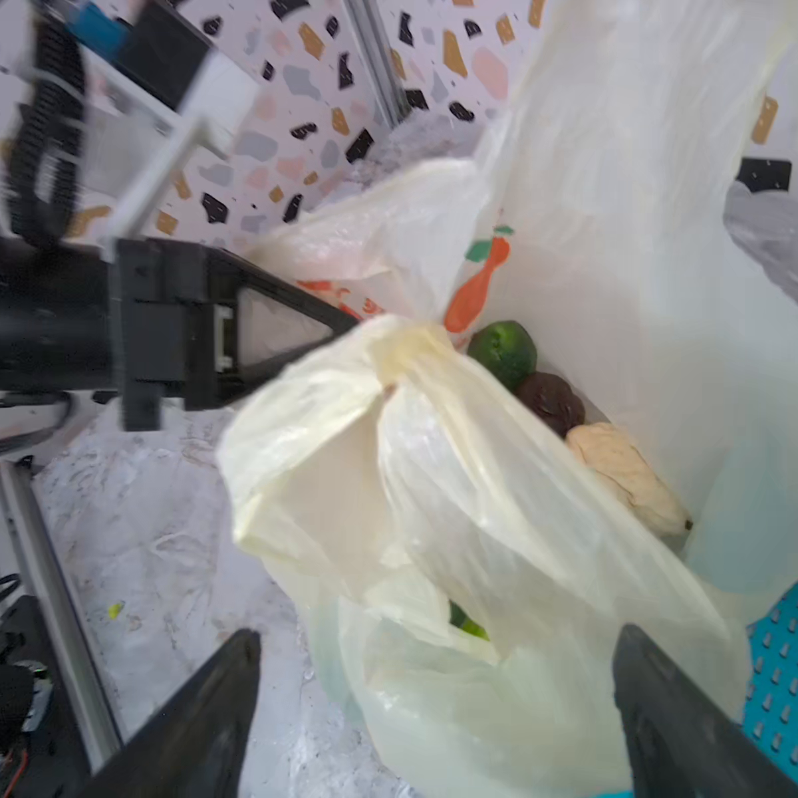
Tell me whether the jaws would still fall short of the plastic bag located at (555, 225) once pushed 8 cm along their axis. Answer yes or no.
Yes

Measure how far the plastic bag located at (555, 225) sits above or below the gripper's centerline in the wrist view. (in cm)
Up by 5.9 cm

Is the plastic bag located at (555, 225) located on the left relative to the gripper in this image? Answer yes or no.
No

